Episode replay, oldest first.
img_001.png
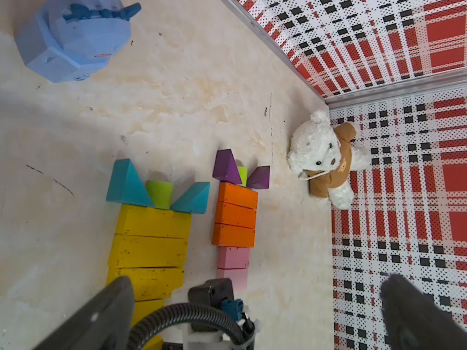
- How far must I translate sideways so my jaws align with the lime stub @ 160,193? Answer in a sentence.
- For the fingers to line up with the lime stub @ 160,193, the hand should shift 4.6 inches to the left.
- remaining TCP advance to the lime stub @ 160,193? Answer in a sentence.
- Along where the gripper points, the separation between its tips and the lime stub @ 160,193 is 7.8 inches.
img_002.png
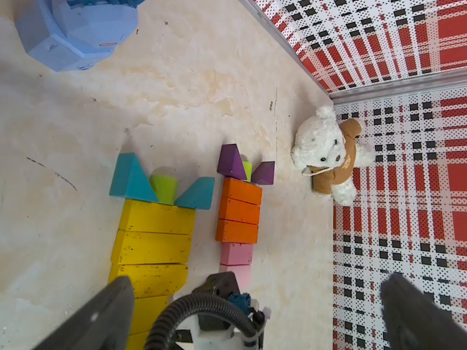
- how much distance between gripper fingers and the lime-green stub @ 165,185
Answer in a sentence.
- From the fingertips, the distance to the lime-green stub @ 165,185 comes to 9.7 inches.
